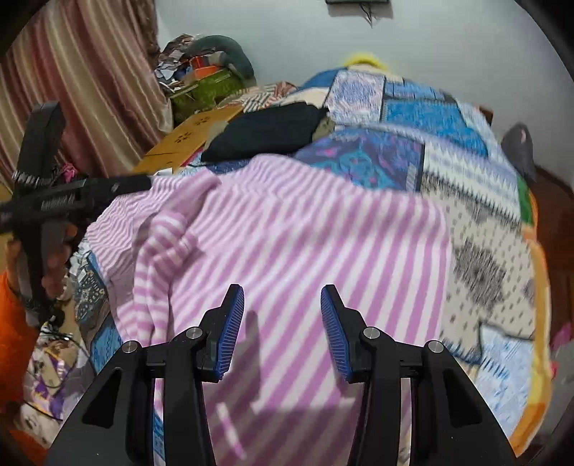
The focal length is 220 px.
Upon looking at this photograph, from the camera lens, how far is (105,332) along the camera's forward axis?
17.5 centimetres

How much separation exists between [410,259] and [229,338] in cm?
13.9

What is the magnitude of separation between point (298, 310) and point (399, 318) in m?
0.07

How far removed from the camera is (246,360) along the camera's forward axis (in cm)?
12.0

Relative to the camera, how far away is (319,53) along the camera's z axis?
1.14m

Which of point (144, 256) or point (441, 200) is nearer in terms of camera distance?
point (144, 256)

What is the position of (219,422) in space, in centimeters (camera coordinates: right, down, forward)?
(-3.6, 10.9, 9.4)

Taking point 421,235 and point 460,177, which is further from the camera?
point 460,177

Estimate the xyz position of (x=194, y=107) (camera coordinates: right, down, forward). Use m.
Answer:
(-0.668, -1.025, 1.425)

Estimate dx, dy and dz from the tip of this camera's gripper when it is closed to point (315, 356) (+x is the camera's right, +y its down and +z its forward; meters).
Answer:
(0.020, 0.034, -0.013)

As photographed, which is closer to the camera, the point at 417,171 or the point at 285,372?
the point at 285,372

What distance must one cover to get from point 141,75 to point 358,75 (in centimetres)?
168.3

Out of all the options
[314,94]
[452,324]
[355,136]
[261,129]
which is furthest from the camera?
[314,94]

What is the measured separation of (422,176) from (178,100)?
71.73 inches

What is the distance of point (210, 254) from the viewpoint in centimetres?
18.6

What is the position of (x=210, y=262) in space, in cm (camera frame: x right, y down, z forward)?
(-5.8, 2.1, 17.9)

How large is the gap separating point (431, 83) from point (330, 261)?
1.65m

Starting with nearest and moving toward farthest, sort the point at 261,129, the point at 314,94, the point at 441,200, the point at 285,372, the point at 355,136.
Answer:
the point at 285,372 → the point at 441,200 → the point at 355,136 → the point at 261,129 → the point at 314,94

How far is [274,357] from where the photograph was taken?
0.392ft

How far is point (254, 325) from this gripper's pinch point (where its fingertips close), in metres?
0.03

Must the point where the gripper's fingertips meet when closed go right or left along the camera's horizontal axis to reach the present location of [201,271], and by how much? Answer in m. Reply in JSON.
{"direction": "left", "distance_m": 0.067}

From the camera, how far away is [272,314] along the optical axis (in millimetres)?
139

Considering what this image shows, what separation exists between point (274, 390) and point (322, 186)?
0.21 metres

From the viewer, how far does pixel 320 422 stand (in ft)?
0.29

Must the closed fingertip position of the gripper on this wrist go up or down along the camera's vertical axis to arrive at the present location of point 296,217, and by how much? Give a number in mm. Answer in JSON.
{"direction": "up", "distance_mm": 54}

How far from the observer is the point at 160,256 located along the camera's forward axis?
166 mm

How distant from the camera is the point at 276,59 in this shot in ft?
4.23
